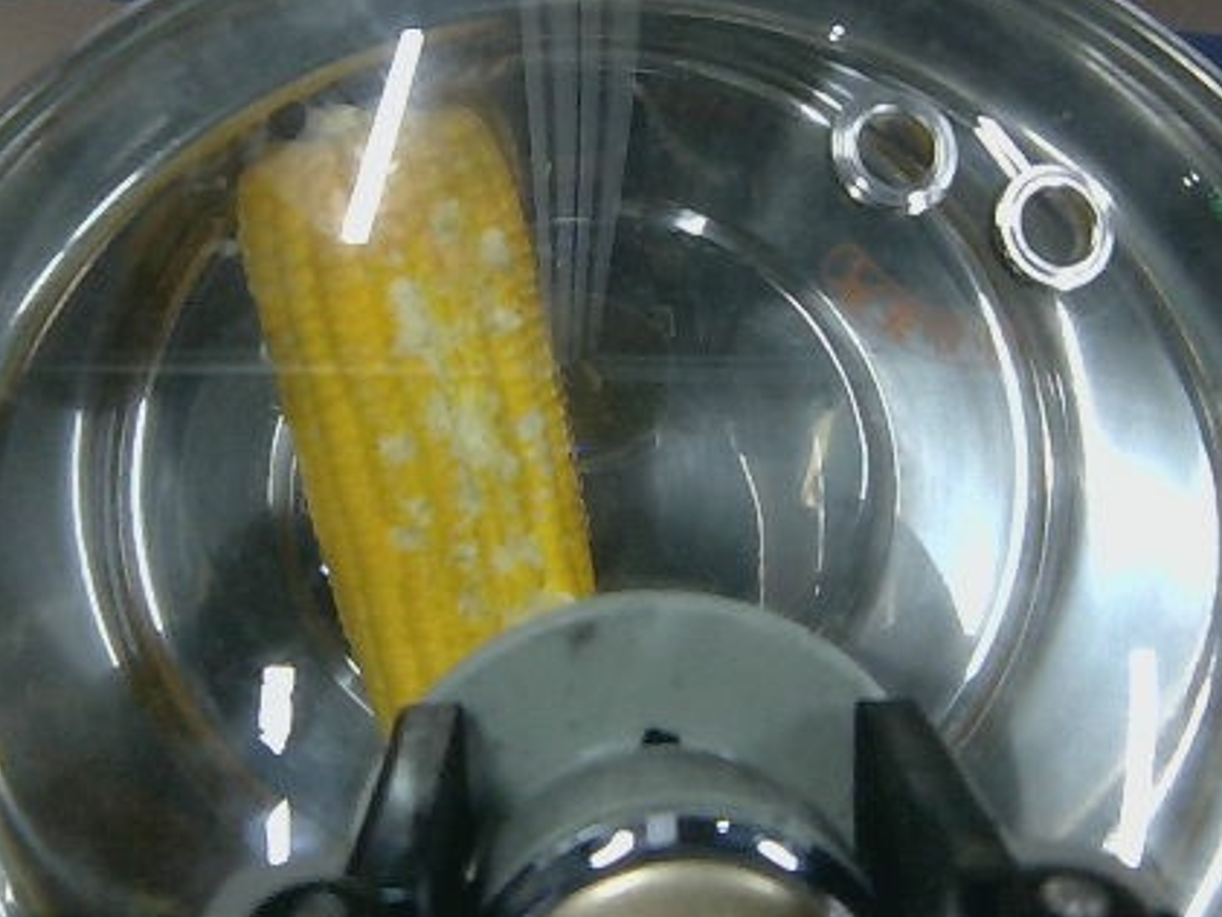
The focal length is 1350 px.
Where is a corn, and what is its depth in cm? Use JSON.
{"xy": [407, 335], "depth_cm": 23.3}
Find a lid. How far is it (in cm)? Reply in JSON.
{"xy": [973, 349], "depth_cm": 25.0}
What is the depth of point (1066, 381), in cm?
24.0
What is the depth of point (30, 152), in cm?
18.0
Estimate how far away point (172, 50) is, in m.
0.181
